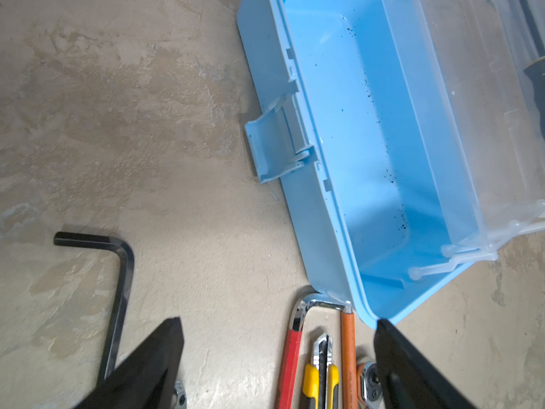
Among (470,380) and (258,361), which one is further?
(470,380)

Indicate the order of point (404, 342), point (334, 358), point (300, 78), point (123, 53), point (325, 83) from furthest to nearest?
point (325, 83), point (334, 358), point (123, 53), point (300, 78), point (404, 342)

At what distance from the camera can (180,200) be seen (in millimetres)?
185

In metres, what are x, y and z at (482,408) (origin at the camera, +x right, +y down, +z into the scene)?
(0.251, 0.226, 0.298)

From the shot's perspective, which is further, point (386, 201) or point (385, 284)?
point (386, 201)

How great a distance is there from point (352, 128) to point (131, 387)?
10.04 inches

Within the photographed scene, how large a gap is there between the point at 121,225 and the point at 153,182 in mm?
34

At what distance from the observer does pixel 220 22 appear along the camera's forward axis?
21.0cm

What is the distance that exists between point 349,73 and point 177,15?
0.18 metres

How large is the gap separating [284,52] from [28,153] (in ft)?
0.55

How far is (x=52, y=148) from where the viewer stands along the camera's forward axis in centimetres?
15.8

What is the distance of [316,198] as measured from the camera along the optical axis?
0.16 meters

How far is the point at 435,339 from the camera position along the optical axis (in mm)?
278

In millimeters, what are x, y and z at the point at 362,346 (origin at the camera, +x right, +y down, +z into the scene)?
(87, 127, 238)

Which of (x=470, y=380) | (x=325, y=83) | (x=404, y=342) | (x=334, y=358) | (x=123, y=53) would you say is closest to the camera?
(x=404, y=342)

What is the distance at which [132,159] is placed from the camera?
0.17 m

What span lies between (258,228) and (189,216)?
0.06m

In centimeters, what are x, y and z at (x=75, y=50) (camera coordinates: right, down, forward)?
(-13.6, -10.0, 16.6)

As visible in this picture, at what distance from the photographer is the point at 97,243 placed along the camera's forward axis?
15.8 cm

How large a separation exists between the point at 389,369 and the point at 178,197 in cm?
16.0

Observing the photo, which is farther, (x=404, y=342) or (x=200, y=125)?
(x=200, y=125)

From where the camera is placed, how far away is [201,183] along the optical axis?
0.629 ft

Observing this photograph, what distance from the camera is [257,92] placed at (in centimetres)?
20.9
